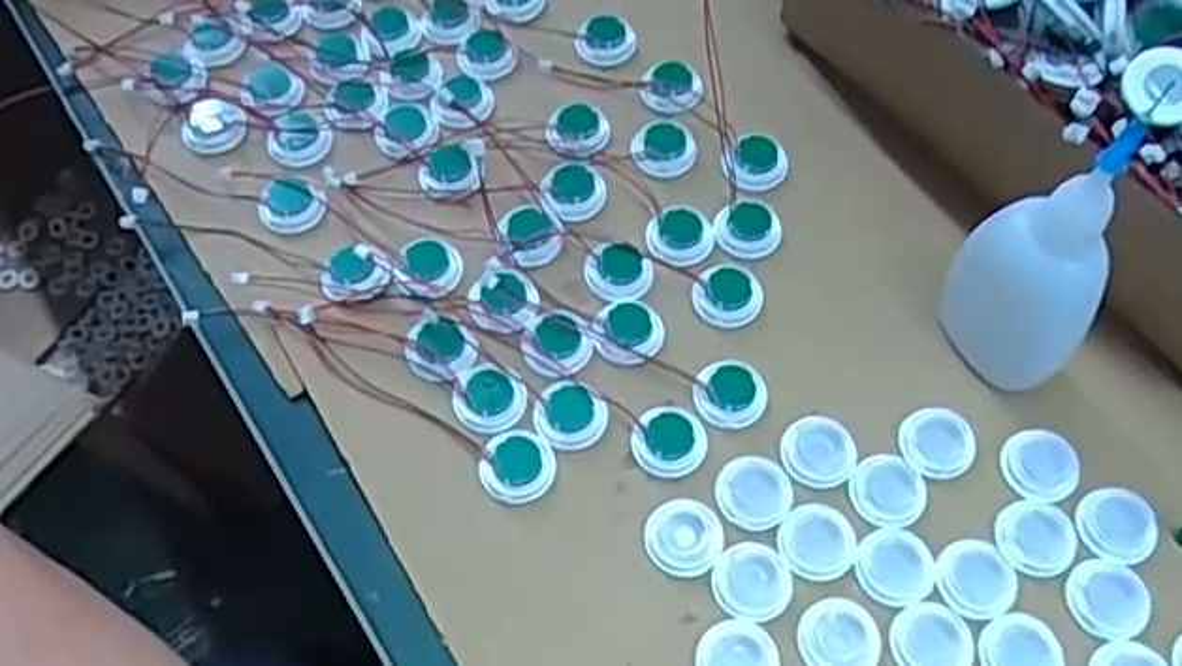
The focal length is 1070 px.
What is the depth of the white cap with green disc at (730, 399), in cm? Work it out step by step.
Endpoints: (692, 395), (769, 395)
Physical span: about 2.4 cm
Apparent span = 769 - 692 = 77 px
Depth = focal length * physical span / apparent span = 1070 * 2.4 / 77 = 33.4 cm
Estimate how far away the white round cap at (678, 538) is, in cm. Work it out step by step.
Endpoints: (642, 538), (724, 538)
Physical span: about 2.4 cm
Apparent span = 724 - 642 = 82 px
Depth = focal length * physical span / apparent span = 1070 * 2.4 / 82 = 31.3 cm
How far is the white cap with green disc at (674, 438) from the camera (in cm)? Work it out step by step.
Endpoints: (629, 442), (708, 442)
Physical span: about 2.4 cm
Apparent span = 708 - 629 = 79 px
Depth = focal length * physical span / apparent span = 1070 * 2.4 / 79 = 32.5 cm
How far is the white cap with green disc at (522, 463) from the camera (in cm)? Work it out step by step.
Endpoints: (477, 467), (557, 467)
Physical span: about 2.4 cm
Apparent span = 557 - 477 = 80 px
Depth = focal length * physical span / apparent span = 1070 * 2.4 / 80 = 32.1 cm
